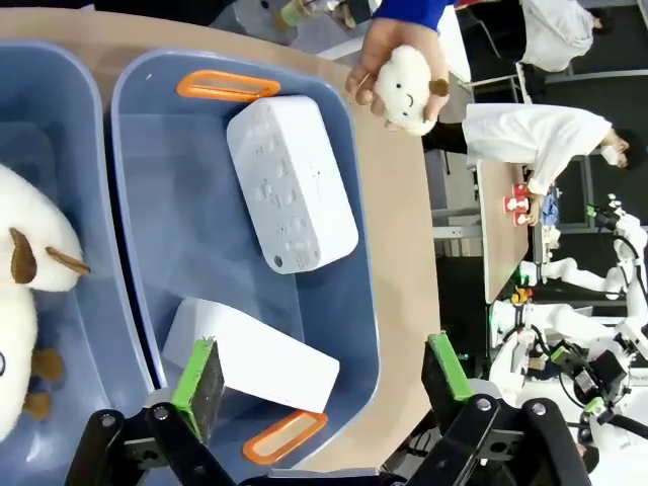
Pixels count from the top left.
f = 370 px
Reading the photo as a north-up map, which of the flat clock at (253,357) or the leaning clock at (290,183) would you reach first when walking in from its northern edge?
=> the leaning clock
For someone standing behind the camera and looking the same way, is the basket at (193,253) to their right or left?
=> left
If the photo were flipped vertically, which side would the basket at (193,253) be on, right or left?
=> left
